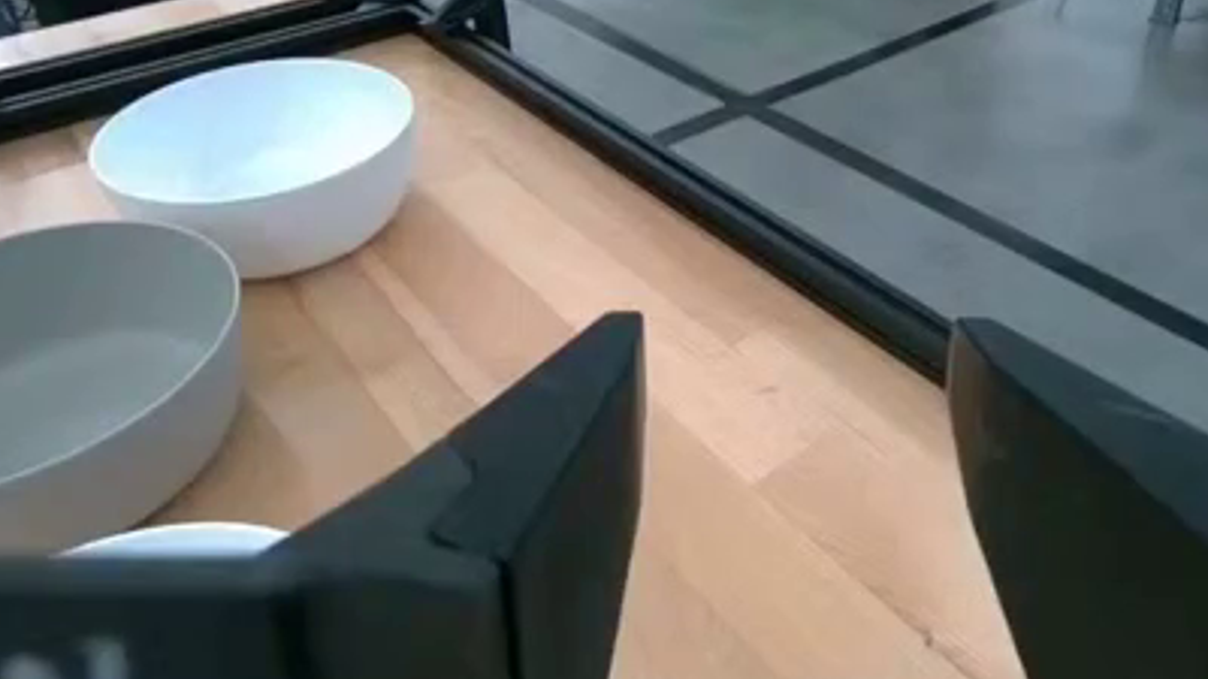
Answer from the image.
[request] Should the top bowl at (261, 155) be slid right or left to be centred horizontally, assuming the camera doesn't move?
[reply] Right
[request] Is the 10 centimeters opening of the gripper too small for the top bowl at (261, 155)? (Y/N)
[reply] Y
